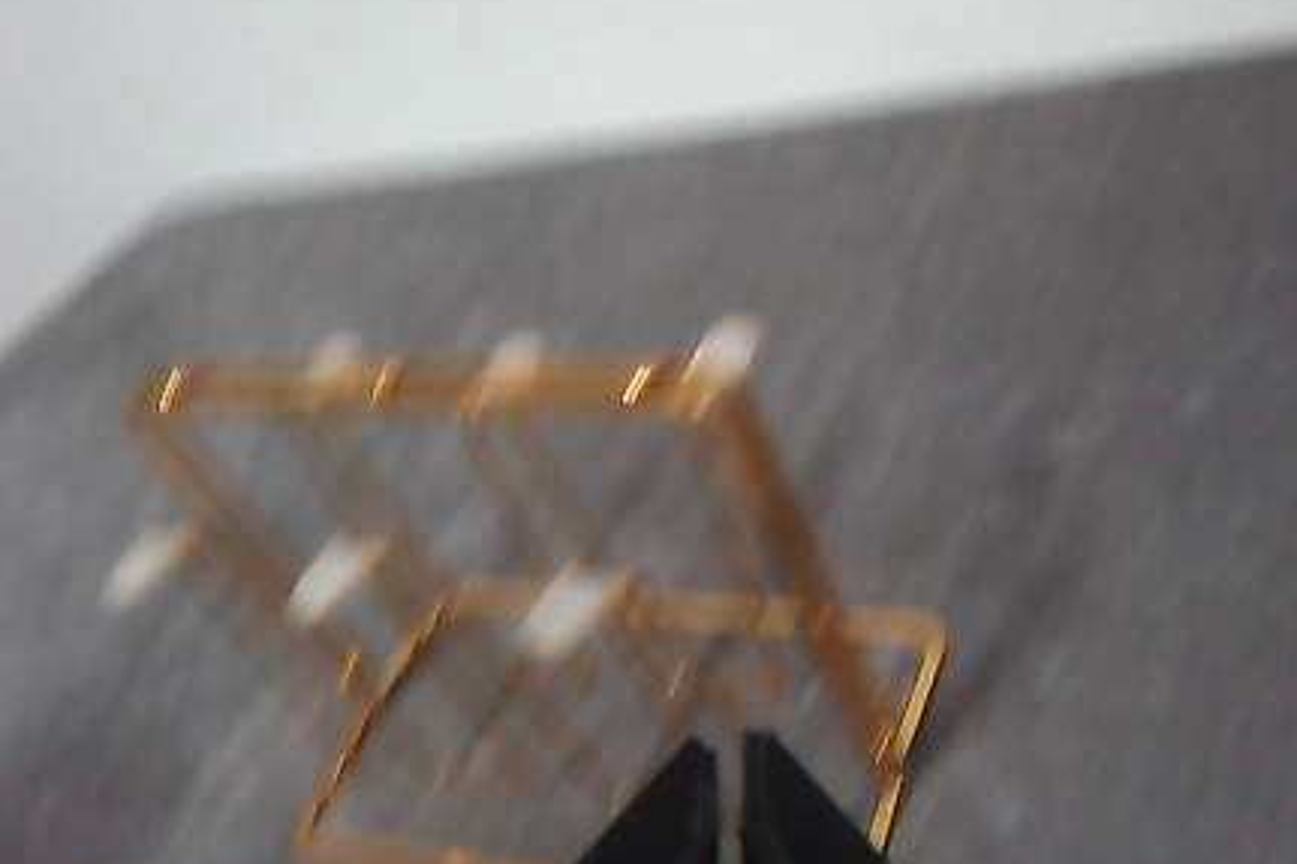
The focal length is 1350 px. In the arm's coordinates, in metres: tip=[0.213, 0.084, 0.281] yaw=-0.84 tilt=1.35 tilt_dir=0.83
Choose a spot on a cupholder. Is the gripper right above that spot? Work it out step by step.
Cupholder: pixel (549, 612)
Going straight down, the gripper lands: below the image
Error right in the image: about -0.079 m
Error up in the image: about 0.149 m
Image right, in the arm's axes = (cos(yaw), sin(yaw)) = (cos(-0.84), sin(-0.84)) = (0.667, -0.745)
Image up, in the arm's axes = (-sin(yaw), cos(yaw)) = (0.745, 0.667)
Move = error right * image right + error up * image up = -0.079 * (0.667, -0.745) + 0.149 * (0.745, 0.667) = (0.058, 0.158) m
Goal = tip + move = (0.213, 0.084) + (0.058, 0.158) = (0.271, 0.242) m
Distance to move = sqrt(0.058^2 + 0.158^2) = 0.168 m
Lined up (within 0.02 m)? 0.168 >= 0.02, so no
